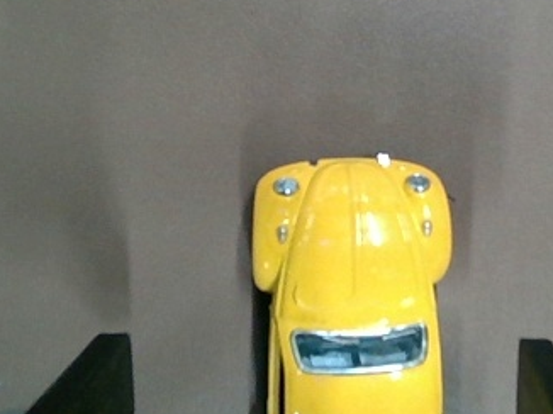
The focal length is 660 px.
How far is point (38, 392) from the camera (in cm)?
16.3
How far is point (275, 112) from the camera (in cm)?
16.6
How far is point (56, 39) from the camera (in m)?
0.156
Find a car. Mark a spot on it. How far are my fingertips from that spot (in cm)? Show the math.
Where the fingertips would meet: at (330, 352), depth: about 16.4 cm
Car: at (350, 348), depth: about 14.0 cm
Forward = object depth - fingertip depth = 14.0 - 16.4 = -2.4 cm
Right of the fingertips: about 0.6 cm
Down from the fingertips: about -0.9 cm
Straight-line distance = sqrt(forward^2 + right^2 + down^2) = sqrt((-2.4)^2 + 0.6^2 + (-0.9)^2) = 2.6 cm
